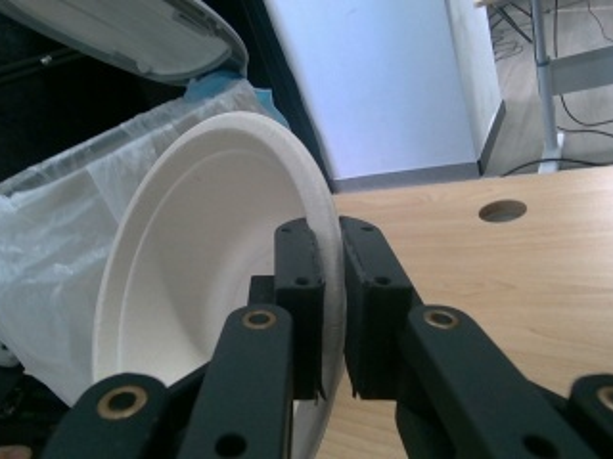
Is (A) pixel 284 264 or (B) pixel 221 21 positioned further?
(B) pixel 221 21

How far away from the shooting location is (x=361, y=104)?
1.928m

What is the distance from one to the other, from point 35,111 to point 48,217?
127.4 centimetres

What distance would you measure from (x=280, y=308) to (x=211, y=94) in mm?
290

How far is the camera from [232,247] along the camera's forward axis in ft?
0.663

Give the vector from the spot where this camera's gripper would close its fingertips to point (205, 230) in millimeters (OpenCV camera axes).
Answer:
(-53, -6, 90)

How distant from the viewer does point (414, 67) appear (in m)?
1.746

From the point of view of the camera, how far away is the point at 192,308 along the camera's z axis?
0.683ft

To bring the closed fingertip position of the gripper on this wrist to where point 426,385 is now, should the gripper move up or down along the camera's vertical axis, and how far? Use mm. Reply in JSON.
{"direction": "down", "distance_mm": 17}

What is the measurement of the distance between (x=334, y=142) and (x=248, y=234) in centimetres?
195.5

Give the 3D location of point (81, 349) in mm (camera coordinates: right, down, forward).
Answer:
(-130, 69, 234)

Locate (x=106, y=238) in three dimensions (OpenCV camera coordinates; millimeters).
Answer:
(-115, 5, 233)

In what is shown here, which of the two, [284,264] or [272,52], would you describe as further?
[272,52]

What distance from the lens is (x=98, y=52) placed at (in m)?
0.374

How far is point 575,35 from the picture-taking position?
261.9 centimetres

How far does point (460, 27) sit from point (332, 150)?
2.522 ft

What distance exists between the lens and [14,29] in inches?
47.58

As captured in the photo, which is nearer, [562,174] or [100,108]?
[562,174]

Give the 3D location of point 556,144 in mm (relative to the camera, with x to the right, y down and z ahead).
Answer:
(1028, -352, 1753)

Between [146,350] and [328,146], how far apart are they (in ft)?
6.537

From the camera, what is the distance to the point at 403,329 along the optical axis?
76 mm

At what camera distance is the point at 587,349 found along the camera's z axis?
0.980 ft

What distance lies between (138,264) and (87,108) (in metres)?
1.407

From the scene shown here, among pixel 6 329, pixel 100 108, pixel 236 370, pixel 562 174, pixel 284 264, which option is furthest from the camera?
pixel 100 108

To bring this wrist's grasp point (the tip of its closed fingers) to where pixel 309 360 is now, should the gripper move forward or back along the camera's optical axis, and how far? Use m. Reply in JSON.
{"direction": "back", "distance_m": 0.032}

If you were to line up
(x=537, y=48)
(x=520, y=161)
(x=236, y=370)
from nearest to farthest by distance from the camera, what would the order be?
(x=236, y=370) < (x=537, y=48) < (x=520, y=161)

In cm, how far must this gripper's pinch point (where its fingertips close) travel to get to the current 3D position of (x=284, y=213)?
7.0
